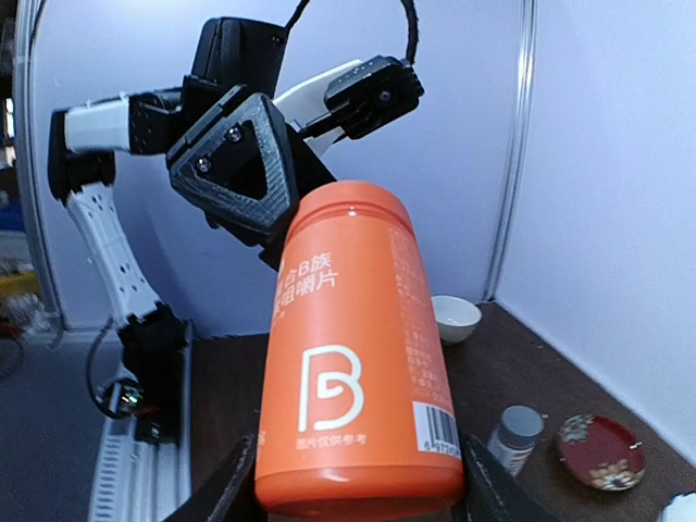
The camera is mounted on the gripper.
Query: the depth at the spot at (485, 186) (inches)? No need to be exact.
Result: 32 inches
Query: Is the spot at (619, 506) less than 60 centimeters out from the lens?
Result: Yes
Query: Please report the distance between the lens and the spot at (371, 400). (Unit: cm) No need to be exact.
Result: 7 centimeters
